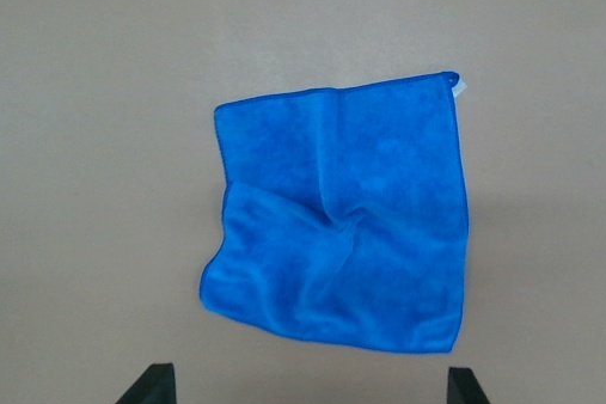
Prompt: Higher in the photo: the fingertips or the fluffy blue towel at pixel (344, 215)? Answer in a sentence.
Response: The fluffy blue towel at pixel (344, 215) is higher in the photo.

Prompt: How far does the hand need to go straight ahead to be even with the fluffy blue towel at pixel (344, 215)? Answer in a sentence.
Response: The fluffy blue towel at pixel (344, 215) lies ahead of the gripper tips, along the gripper axis, by 11.9in.

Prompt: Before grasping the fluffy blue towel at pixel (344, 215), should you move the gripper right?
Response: yep

